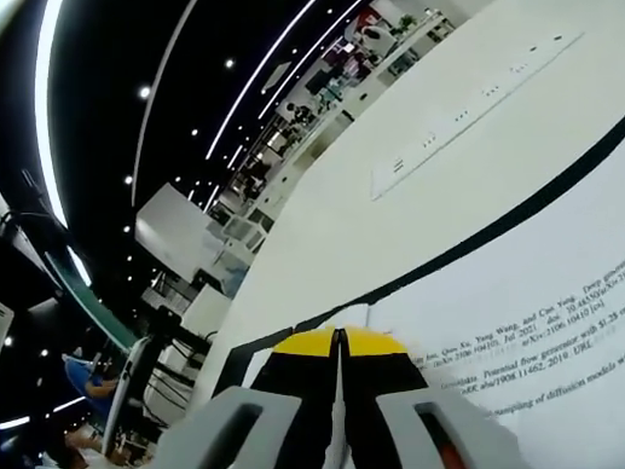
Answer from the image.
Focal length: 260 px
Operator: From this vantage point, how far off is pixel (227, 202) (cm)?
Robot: The range from the camera to pixel (227, 202) is 507.7 cm.
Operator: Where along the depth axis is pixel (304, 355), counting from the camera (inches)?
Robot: Measured from the camera, pixel (304, 355) is 3.3 in away.
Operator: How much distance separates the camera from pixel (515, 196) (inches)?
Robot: From the viewpoint of this photo, pixel (515, 196) is 3.9 in away.
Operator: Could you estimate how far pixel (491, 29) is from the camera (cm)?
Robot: The range from the camera to pixel (491, 29) is 25.5 cm.
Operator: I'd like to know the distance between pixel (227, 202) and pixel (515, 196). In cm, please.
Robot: The vector from pixel (227, 202) to pixel (515, 196) has a length of 535.1 cm.
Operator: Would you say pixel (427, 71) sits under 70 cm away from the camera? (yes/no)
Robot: Yes.
